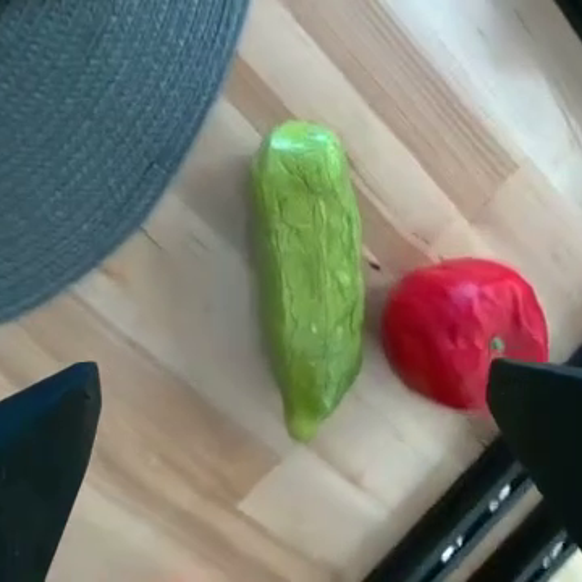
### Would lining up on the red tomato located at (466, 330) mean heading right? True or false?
true

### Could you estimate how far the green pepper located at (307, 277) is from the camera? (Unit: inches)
8.2 inches

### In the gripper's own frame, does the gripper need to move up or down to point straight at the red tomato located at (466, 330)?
down

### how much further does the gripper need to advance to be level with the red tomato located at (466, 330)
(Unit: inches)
3.6 inches

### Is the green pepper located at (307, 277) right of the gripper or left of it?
right

